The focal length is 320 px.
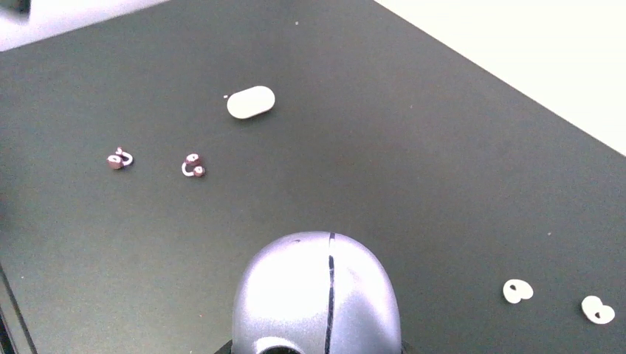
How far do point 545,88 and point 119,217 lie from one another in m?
0.664

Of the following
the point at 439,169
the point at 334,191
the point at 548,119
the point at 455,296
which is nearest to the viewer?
the point at 455,296

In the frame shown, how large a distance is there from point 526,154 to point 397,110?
197 millimetres

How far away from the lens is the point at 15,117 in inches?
16.31

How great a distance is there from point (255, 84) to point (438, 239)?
1.114ft

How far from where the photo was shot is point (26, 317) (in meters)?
0.291

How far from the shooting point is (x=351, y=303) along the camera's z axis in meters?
0.082

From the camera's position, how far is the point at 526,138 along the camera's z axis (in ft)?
1.581

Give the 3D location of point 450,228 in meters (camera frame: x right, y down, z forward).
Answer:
(0.170, 0.062, 0.384)

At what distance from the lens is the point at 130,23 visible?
546 millimetres

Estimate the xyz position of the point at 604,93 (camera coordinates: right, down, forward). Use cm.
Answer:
(44.6, -12.8, 47.8)

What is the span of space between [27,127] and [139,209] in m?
0.205

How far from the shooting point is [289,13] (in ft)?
1.987

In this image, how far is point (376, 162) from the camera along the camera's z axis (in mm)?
428

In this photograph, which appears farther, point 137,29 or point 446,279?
point 137,29

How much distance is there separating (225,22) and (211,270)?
45.0 cm

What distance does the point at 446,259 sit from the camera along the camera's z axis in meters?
0.361

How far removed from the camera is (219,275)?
1.077ft

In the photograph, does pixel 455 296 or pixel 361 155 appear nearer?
pixel 455 296

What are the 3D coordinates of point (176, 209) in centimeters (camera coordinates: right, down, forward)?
(-15.1, 3.6, 36.4)

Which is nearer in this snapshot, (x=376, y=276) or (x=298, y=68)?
(x=376, y=276)

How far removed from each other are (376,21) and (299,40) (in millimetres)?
174

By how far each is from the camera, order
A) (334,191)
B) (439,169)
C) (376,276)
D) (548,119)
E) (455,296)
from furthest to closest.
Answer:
(548,119) > (439,169) > (334,191) > (455,296) > (376,276)
